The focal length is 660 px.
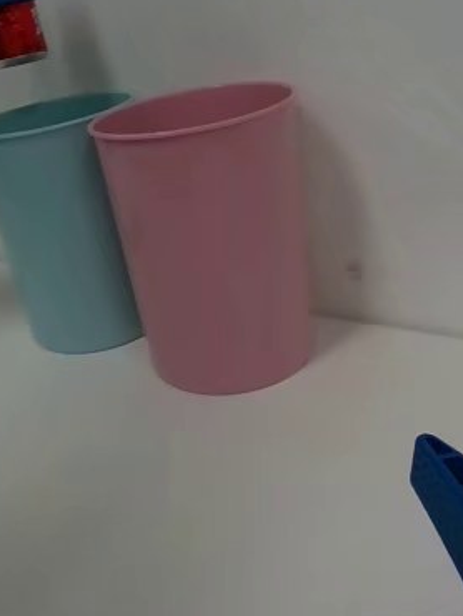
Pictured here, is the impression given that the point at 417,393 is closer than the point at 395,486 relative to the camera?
No

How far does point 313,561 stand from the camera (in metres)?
0.39

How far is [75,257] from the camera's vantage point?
1.902 feet

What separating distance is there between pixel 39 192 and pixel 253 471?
11.25 inches

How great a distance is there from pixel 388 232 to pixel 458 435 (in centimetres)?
18.5

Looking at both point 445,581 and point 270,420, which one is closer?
point 445,581

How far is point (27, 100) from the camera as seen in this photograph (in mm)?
710

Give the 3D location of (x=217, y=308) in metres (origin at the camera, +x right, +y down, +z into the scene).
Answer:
(-0.011, 0.000, 0.504)

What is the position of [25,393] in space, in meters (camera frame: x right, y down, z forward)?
(-0.186, 0.078, 0.583)

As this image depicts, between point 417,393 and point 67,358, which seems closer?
point 417,393

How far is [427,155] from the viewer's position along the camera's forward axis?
0.52 m

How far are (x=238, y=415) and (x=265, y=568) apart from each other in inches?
5.80

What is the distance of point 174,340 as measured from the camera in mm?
531

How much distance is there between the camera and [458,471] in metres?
0.14

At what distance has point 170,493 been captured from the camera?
452 mm

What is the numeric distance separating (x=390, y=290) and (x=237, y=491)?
0.25 m

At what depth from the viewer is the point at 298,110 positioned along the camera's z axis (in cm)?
55.5

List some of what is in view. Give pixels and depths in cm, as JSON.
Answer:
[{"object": "light blue bin", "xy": [57, 225], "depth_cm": 55.7}, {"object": "pink bin", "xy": [212, 233], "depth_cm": 46.8}]
